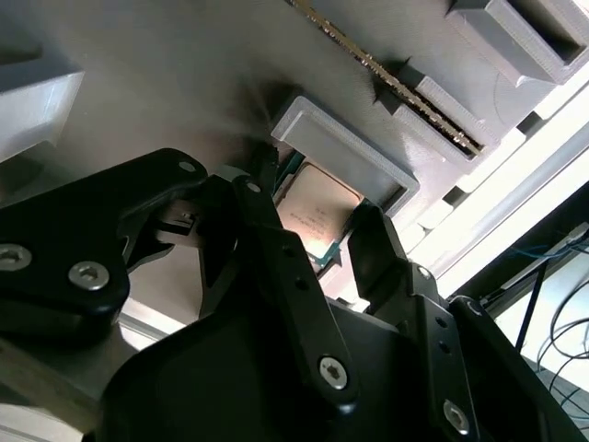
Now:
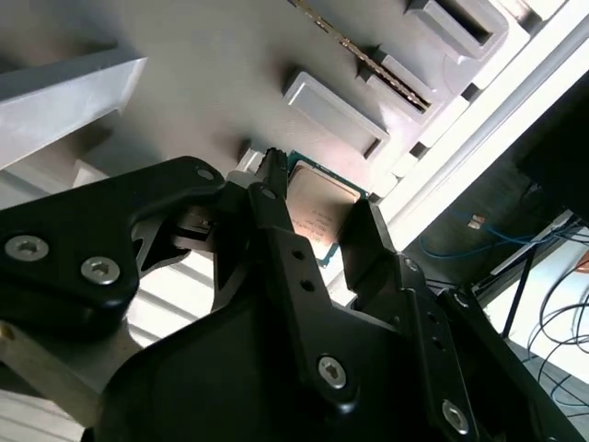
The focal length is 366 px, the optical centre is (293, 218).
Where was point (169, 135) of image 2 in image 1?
hidden
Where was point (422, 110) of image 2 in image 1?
[471, 155]
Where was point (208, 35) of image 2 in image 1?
[168, 44]
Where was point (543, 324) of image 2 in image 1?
[554, 338]
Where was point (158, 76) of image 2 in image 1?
[103, 100]
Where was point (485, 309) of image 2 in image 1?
[495, 321]
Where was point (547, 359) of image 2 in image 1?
[557, 373]
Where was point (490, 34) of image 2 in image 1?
[581, 48]
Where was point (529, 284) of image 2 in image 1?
[540, 298]
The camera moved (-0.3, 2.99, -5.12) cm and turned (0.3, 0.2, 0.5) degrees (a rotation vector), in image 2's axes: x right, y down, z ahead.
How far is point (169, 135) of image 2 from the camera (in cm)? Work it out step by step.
Match in image 1: hidden, so can't triangulate
Estimated depth: about 20.4 cm
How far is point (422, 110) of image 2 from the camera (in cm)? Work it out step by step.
Match in image 1: (471, 155)
Lens distortion: small
Corrected for the turn = (471, 155) rotated by (-0.3, -0.2, -0.5) degrees = (469, 156)
Disparity in x = 469 - 422 = 47 px
Pixels from centre = 469 - 293 = 176 px
Depth = (focal length * move right - pixels from centre * move ahead) / disparity = (366 * (-0.3) - 176 * (-5.12)) / 47 = (-109.8 - (-901.12)) / 47 = 791.32 / 47 = 16.8 cm
